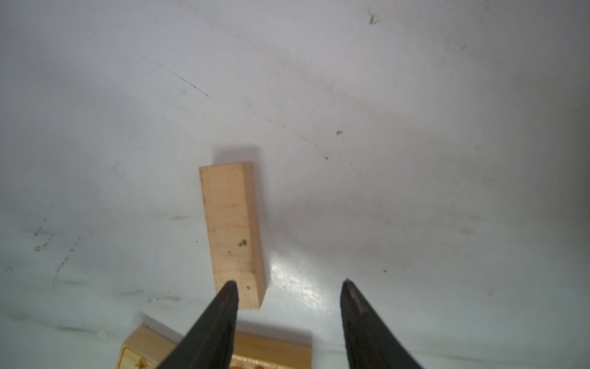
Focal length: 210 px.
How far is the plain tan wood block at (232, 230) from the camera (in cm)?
10.8
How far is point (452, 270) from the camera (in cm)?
10.8
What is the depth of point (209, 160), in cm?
12.1
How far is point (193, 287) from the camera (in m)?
0.133
